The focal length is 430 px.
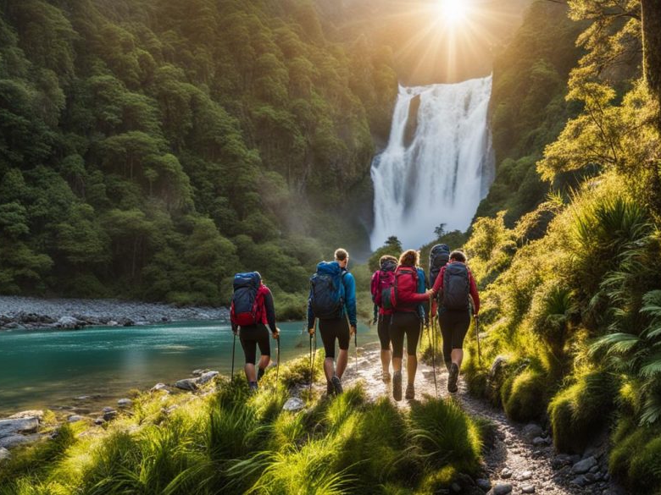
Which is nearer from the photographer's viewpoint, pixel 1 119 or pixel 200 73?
pixel 1 119

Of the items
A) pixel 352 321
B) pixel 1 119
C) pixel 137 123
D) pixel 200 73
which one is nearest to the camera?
pixel 352 321

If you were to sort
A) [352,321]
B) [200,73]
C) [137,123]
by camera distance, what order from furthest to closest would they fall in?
[200,73] → [137,123] → [352,321]

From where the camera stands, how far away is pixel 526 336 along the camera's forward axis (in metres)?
7.39

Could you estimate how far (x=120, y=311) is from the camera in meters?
39.7

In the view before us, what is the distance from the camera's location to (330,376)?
278 inches

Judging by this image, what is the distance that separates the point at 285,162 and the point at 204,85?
18709mm

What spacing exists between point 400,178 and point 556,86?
29003 millimetres

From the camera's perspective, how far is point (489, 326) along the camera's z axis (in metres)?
10.7

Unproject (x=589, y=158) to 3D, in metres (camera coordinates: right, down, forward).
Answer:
(4.26, -1.48, 7.40)

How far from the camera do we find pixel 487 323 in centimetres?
1127

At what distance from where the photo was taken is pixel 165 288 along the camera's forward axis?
47.7 m

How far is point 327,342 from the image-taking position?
22.8 ft

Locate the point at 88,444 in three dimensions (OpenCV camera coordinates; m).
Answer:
(-2.71, 2.21, 4.61)

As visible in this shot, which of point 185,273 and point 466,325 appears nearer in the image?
point 466,325

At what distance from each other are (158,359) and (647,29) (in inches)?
676

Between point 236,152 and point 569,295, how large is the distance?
65875 millimetres

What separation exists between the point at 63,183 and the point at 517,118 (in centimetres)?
5627

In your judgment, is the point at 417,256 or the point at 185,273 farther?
the point at 185,273

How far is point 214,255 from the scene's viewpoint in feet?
169

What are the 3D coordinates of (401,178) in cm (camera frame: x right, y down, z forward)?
(1221, -1205, 7612)

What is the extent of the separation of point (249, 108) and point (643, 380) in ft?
260

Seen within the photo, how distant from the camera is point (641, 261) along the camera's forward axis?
5.38 metres
